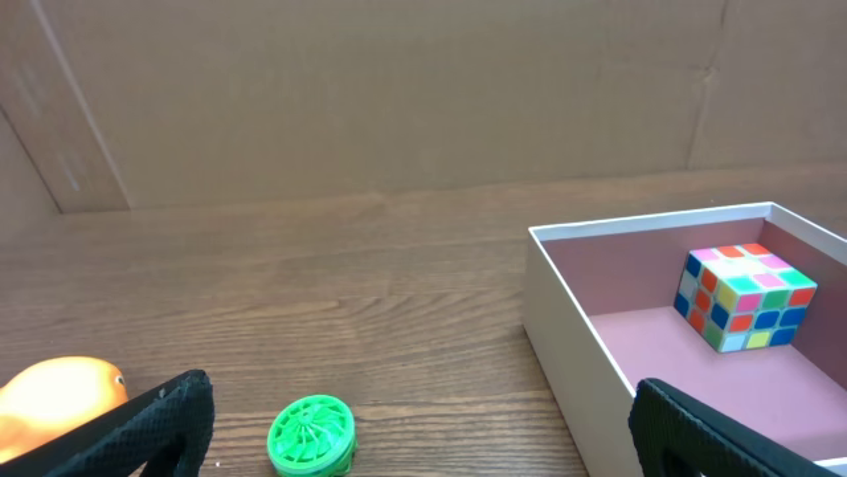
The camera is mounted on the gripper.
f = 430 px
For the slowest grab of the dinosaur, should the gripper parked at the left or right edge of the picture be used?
Right
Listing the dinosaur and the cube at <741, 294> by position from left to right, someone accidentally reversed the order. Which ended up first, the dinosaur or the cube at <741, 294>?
The cube
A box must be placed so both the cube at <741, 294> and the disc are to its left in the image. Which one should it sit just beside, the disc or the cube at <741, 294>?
The cube
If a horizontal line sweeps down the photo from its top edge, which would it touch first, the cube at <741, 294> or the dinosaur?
The cube
